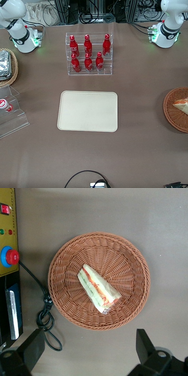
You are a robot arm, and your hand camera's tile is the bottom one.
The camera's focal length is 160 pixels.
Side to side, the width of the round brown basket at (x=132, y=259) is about 0.292 meters.
